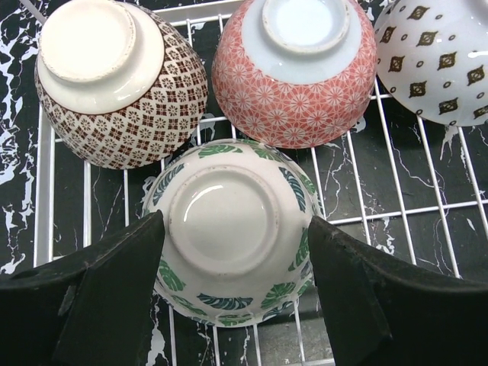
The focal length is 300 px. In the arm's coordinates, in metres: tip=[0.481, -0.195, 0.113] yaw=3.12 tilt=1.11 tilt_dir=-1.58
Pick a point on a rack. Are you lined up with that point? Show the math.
Rack: at (214, 14)
Where the gripper would land, going straight down: (234, 223)
Gap right in the picture ~ -0.019 m
Gap up in the picture ~ 0.166 m
Picture right, in the arm's axes = (cos(yaw), sin(yaw)) = (cos(3.12), sin(3.12)) = (-1.000, 0.022)
Picture up, in the arm's axes = (-sin(yaw), cos(yaw)) = (-0.022, -1.000)
Move = gap right * picture right + gap up * picture up = -0.019 * (-1.000, 0.022) + 0.166 * (-0.022, -1.000) = (0.015, -0.166) m
Target = tip + move = (0.481, -0.195) + (0.015, -0.166) = (0.496, -0.361) m
Distance to move = sqrt(0.015**2 + (-0.166)**2) = 0.167 m
Lined up (within 0.02 m)? 0.167 >= 0.02, so no
